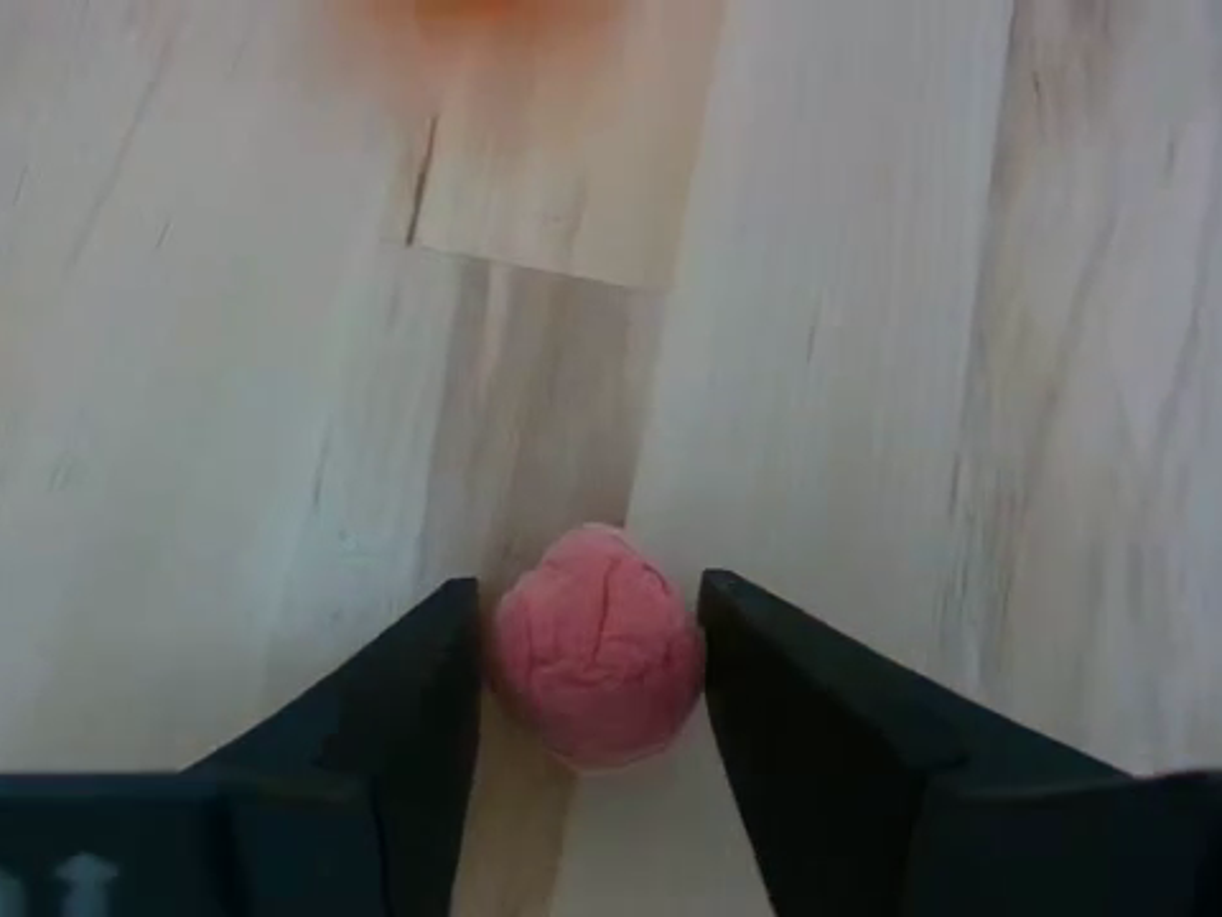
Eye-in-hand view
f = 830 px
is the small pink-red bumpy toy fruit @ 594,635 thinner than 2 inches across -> Yes.
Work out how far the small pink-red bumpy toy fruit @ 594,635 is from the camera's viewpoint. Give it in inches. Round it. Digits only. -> 4
